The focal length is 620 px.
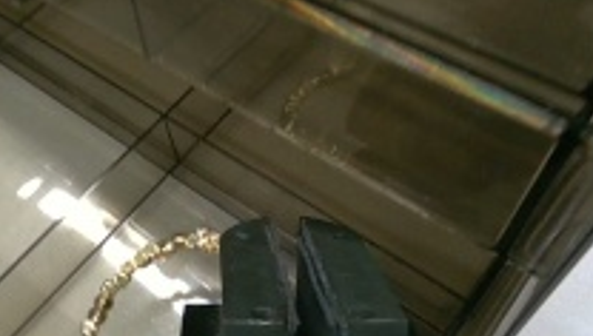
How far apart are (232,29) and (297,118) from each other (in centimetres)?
1.7

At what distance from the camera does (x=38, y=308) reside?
0.417 feet

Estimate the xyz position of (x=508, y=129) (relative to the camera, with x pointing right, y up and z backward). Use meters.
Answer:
(0.025, 0.004, -0.076)

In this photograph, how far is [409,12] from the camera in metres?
0.074

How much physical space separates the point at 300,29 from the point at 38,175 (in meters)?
0.092

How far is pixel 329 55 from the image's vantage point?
8.7cm

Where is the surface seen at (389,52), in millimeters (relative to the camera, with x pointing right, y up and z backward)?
(11, 14, -80)

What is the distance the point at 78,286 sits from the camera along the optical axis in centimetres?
13.1

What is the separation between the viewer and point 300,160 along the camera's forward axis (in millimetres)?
136

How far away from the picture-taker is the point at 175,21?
0.342ft

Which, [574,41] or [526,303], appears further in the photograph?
[526,303]

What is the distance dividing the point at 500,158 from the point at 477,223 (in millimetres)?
15

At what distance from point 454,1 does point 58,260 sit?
102 millimetres

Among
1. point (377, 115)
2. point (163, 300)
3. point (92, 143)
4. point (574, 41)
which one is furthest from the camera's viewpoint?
point (92, 143)

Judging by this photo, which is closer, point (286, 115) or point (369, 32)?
point (369, 32)

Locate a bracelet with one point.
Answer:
(118,303)

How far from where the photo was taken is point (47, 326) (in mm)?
126

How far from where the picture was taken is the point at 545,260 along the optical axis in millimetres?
87
